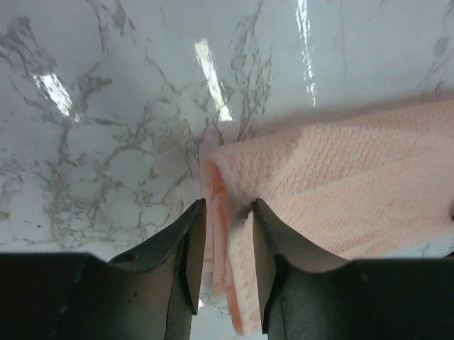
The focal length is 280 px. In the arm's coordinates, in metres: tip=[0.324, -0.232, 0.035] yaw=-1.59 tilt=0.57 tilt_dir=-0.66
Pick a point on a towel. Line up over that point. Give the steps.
Towel: pixel (362, 184)
Going straight down, the gripper lands at: (227, 205)
Offset right in the image ~ 0.102 m
Offset up in the image ~ -0.010 m, after correcting for the viewing angle (in raw pixels, the point is above the landing spot)
Image right, in the arm's axes = (cos(yaw), sin(yaw)) = (cos(-1.59), sin(-1.59)) = (-0.019, -1.000)
Image up, in the arm's axes = (-sin(yaw), cos(yaw)) = (1.000, -0.019)
Move = offset right * image right + offset up * image up = 0.102 * (-0.019, -1.000) + (-0.010) * (1.000, -0.019) = (-0.012, -0.102) m
Goal = tip + move = (0.324, -0.232) + (-0.012, -0.102) = (0.312, -0.334) m
Length of the move = sqrt((-0.012)**2 + (-0.102)**2) = 0.103 m
Already lined up (within 0.02 m)? 0.103 >= 0.02, so no
